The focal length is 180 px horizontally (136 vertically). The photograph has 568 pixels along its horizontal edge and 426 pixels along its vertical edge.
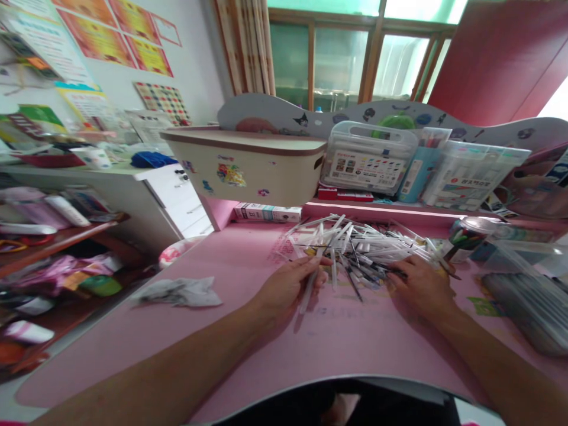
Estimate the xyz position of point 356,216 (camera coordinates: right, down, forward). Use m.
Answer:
(0.217, 0.015, 0.521)

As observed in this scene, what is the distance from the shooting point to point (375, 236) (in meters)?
0.400

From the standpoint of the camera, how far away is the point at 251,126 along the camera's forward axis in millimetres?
430

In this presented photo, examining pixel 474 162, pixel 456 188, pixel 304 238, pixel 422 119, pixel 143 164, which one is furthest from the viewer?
pixel 143 164

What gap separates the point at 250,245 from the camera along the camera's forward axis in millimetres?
473

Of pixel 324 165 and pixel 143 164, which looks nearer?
pixel 324 165

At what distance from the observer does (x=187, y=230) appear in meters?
1.144

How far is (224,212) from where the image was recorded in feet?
1.749

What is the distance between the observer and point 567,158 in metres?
0.177

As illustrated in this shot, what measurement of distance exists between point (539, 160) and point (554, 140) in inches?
2.02

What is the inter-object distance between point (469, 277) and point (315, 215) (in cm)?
42.1

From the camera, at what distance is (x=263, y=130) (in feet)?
1.428

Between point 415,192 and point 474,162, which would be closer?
point 474,162

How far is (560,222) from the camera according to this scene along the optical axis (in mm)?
238

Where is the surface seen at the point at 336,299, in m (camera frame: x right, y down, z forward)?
(0.090, 0.197, 0.304)

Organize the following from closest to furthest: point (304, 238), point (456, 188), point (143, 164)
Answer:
1. point (456, 188)
2. point (304, 238)
3. point (143, 164)

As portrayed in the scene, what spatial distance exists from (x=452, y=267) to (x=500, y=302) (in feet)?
0.334

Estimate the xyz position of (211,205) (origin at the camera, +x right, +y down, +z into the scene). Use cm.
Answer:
(-15.6, -2.4, 48.6)

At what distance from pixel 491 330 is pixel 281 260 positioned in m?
0.390

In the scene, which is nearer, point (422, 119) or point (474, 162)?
point (474, 162)

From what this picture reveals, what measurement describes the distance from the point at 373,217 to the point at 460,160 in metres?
0.307

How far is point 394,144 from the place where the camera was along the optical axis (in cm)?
28.9

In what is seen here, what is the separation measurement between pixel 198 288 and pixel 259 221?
0.257 meters
